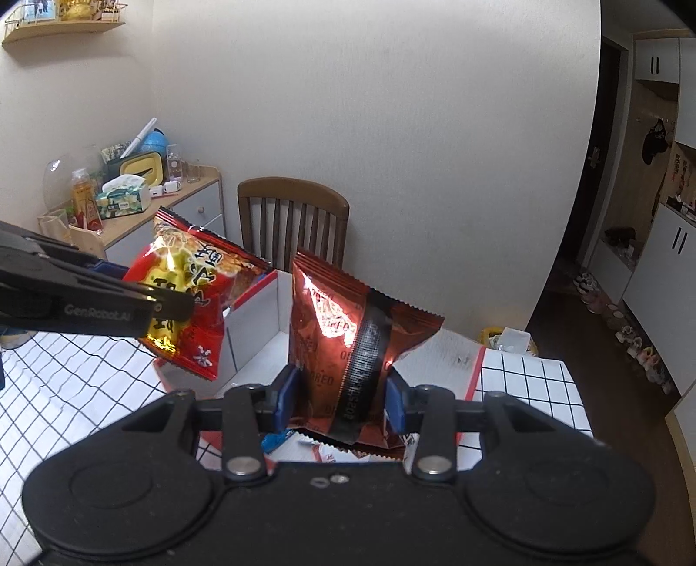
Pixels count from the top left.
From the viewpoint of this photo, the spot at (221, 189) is 1.129 m away.
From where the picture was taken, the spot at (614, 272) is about 1.857 m away.
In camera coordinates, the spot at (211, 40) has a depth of 0.803 m.
